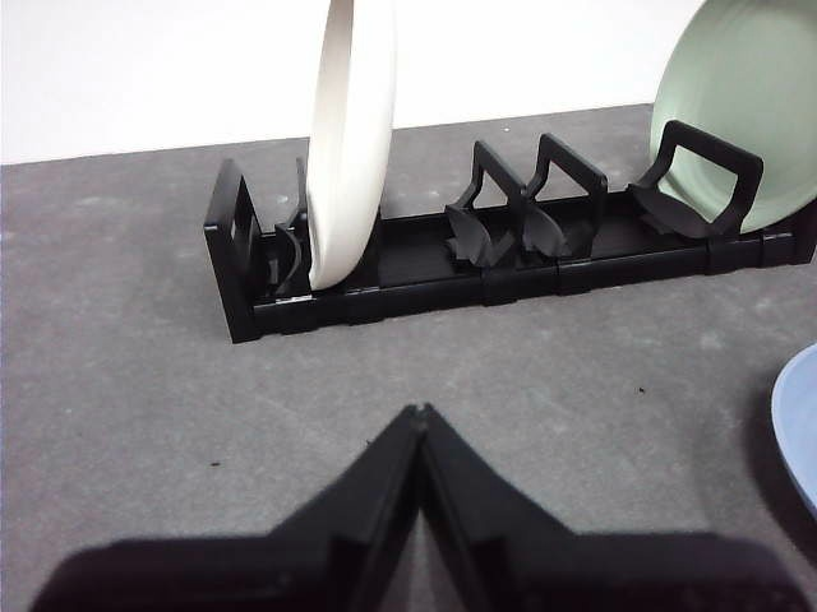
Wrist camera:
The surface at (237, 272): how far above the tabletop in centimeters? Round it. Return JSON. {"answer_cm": 5}
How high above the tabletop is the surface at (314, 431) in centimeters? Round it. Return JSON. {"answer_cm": 0}
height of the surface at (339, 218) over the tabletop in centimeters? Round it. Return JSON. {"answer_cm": 9}
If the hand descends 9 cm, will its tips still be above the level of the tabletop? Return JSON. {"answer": true}
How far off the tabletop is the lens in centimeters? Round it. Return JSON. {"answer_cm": 21}
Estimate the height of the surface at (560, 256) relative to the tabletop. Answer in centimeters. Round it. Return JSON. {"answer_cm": 2}
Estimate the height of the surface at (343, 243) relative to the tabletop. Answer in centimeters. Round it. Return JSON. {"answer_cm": 7}
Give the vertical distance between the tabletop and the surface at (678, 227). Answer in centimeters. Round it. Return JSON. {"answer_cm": 2}
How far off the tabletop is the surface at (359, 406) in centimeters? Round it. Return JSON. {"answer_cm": 0}
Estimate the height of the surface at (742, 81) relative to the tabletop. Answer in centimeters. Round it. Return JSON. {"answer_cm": 10}
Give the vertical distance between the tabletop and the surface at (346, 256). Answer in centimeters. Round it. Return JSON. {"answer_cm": 6}
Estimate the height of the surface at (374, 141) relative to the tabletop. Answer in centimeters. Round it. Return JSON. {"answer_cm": 12}
